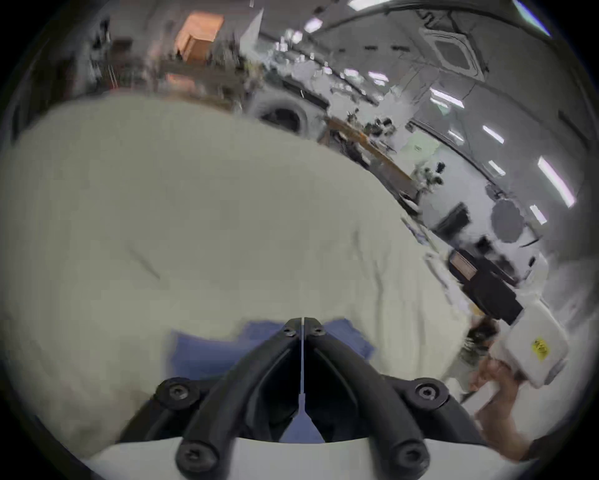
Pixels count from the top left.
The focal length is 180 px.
Q: Is the camera more than 500 mm away from pixel (314, 224)?
A. Yes
B. No
A: B
Q: Let me know how far beyond pixel (304, 94) pixel (432, 167) sits along the viewing direction.
A. 905 mm
B. 2316 mm
C. 1448 mm
A: B
Q: quick check: pixel (173, 363) or pixel (224, 284) closer to cam?
A. pixel (224, 284)
B. pixel (173, 363)
A: B
